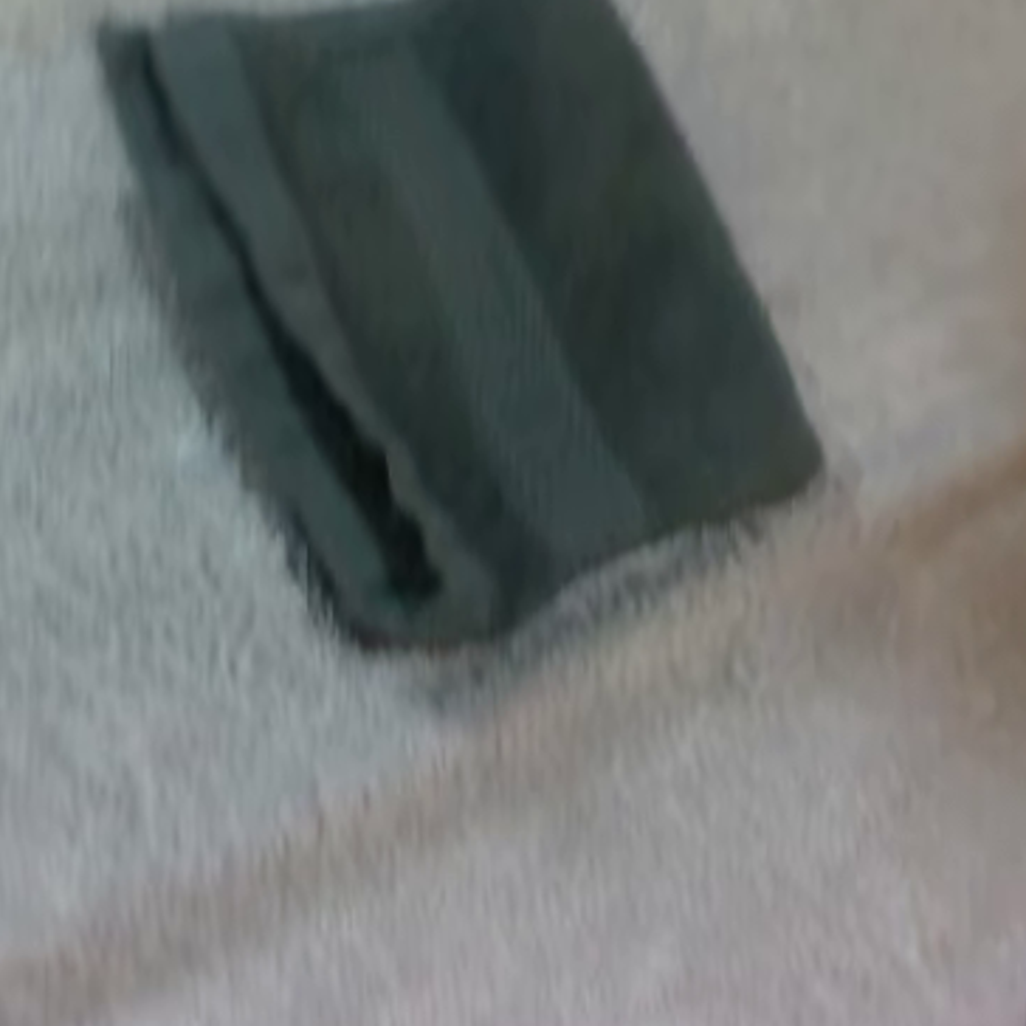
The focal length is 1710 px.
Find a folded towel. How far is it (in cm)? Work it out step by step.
Pixel: (443, 280)
Edge pixels: (324, 13), (588, 568)
Size in pixels = √((588 - 324)² + (568 - 13)²) = 615 px
Physical size ≈ 14.3 cm
Distance = focal length · physical size / size in pixels = 1710 · 14.3 / 615 = 39.8 cm
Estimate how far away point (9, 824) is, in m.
0.312
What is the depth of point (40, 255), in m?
0.347
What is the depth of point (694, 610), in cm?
40.6
